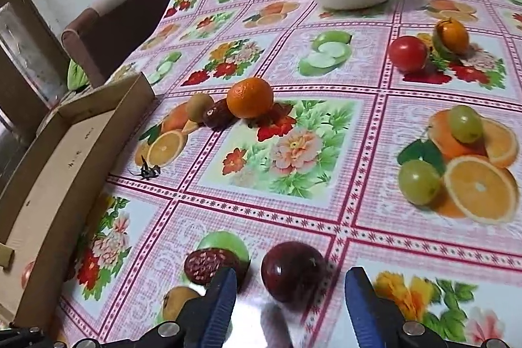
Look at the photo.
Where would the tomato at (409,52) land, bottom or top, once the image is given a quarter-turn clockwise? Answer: bottom
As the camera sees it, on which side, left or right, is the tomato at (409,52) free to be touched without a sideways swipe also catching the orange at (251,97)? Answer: right
